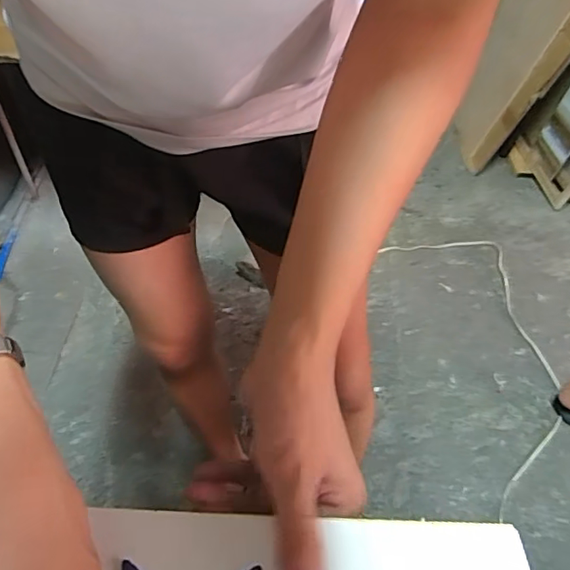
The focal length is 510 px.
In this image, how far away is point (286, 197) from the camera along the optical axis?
1.597ft

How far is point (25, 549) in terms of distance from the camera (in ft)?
0.55

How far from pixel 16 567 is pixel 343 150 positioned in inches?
10.19

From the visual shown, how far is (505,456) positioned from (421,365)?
0.25 meters

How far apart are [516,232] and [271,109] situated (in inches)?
51.44

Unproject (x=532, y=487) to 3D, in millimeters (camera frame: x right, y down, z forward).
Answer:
(499, 412, 1079)

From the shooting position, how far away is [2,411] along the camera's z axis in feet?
0.61

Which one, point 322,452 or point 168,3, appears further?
point 322,452

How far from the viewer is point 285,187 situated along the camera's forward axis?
1.592 ft

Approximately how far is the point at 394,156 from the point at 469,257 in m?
1.26

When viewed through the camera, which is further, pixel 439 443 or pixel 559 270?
pixel 559 270

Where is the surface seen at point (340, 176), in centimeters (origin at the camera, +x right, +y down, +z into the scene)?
(3.2, -6.3, 30.3)

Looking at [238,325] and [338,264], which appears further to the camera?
[238,325]

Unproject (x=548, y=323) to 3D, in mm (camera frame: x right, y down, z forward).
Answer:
(636, 94, 1305)

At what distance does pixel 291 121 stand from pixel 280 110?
0.02 meters

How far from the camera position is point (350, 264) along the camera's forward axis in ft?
0.97

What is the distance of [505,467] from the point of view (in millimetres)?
1050

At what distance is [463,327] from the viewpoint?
130.5 centimetres

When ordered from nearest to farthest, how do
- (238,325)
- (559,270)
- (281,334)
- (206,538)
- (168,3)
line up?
(168,3), (206,538), (281,334), (238,325), (559,270)

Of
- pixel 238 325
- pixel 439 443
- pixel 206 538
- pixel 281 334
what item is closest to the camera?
pixel 206 538

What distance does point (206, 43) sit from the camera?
0.824 feet

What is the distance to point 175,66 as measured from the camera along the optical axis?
26.4cm

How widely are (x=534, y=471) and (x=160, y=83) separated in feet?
3.68
